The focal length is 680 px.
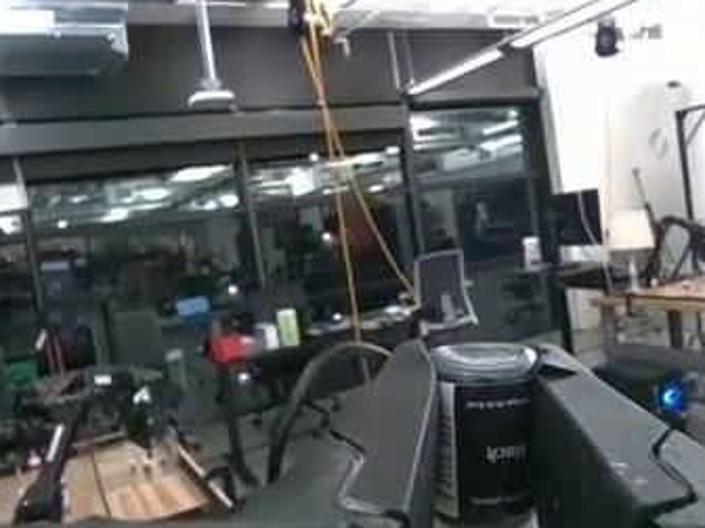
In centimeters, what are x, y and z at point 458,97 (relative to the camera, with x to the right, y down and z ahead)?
(83.1, -129.0, 522.9)

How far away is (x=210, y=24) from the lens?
4.486 m

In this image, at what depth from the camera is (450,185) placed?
5.293 m

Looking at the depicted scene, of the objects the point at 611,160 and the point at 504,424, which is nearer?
the point at 504,424

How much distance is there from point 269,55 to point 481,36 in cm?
171.0

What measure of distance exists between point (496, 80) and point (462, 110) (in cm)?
35.5

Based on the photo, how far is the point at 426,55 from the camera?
16.844ft

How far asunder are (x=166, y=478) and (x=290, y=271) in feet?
9.478

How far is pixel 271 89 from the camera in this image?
469.9 cm

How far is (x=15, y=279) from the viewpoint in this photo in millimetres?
4070

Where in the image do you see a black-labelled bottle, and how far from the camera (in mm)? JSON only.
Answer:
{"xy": [485, 443], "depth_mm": 91}

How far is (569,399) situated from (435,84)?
5241mm

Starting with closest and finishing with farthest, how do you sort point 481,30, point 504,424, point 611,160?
point 504,424, point 611,160, point 481,30

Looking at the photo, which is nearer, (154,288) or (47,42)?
(47,42)

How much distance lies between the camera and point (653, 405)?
332.4 cm

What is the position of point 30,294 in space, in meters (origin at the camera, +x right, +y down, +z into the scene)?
(-1.814, 0.173, 4.099)

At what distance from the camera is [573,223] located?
3.956 metres

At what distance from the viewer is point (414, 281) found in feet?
16.916
